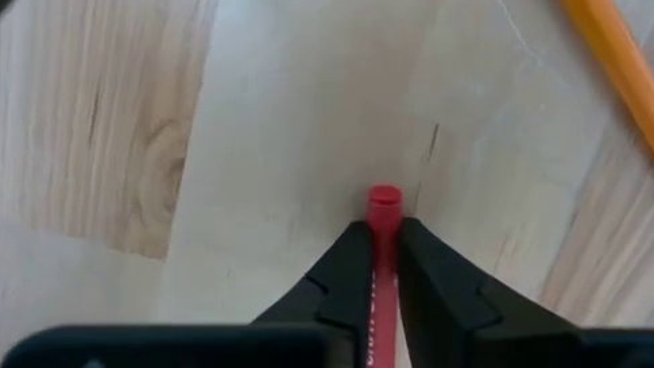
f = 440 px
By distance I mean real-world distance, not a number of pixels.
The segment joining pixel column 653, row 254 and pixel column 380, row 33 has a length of 3 inches.
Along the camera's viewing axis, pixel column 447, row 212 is 4 inches out.
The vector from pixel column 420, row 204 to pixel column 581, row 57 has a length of 2 inches.
